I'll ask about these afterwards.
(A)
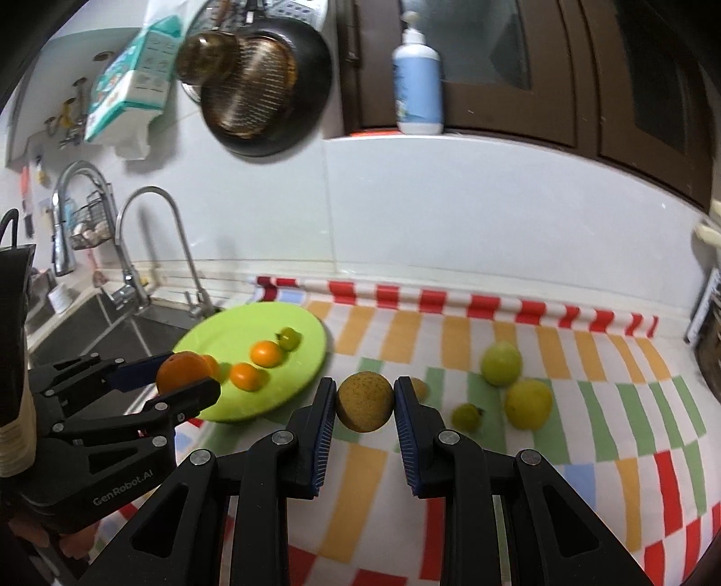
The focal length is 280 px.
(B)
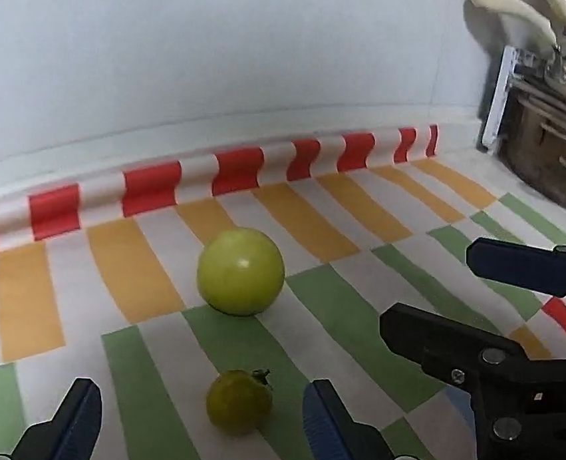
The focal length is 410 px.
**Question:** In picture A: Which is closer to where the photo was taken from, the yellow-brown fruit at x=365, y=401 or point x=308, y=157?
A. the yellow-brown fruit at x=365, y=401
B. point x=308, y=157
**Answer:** A

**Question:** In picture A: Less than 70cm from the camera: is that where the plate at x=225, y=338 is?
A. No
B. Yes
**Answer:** B

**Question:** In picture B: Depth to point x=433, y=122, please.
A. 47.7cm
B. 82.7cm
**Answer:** A

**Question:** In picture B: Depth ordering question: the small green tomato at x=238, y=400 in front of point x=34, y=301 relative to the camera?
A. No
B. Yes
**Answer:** B

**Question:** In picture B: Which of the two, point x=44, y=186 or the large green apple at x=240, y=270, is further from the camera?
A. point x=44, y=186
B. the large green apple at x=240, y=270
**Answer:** A

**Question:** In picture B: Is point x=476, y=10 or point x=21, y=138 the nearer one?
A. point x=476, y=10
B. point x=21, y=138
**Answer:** B

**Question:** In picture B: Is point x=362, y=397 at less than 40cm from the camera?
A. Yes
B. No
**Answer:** A

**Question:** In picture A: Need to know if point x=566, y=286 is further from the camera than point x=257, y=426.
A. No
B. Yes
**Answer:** B

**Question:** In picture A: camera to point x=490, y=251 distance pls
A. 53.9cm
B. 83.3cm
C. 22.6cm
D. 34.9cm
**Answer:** D

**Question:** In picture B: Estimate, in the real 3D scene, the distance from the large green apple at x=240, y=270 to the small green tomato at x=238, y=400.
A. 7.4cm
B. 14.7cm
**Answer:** A

